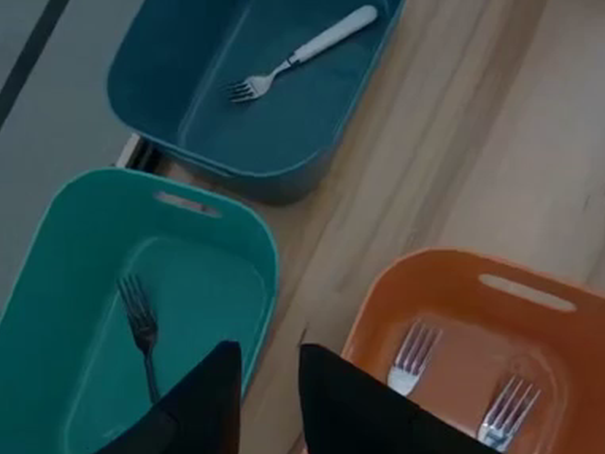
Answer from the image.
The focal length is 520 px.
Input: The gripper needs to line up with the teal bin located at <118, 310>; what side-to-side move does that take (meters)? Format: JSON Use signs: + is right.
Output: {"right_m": -0.118}
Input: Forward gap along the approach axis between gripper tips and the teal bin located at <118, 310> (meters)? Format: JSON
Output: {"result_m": 0.349}
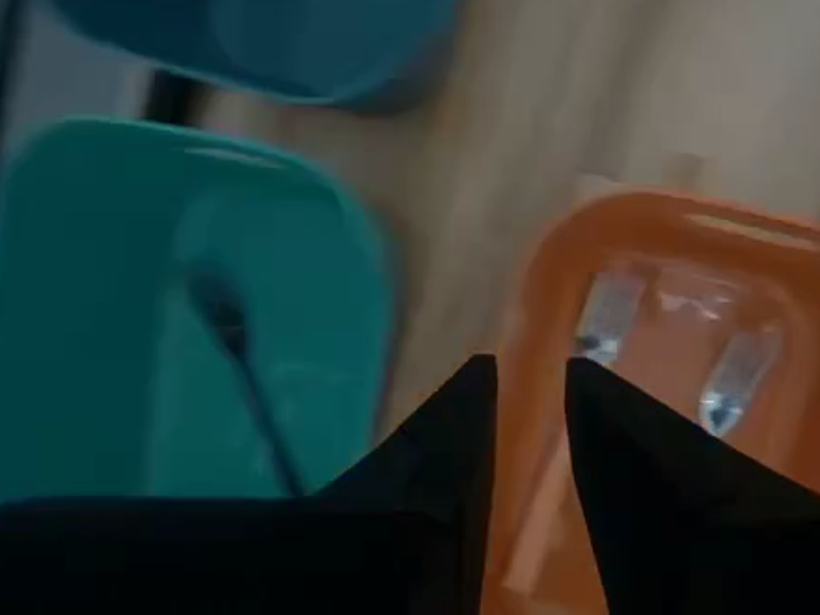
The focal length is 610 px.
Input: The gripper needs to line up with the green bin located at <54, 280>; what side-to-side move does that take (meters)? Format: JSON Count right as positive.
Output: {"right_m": -0.232}
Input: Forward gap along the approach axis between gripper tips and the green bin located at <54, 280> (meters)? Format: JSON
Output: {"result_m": 0.192}
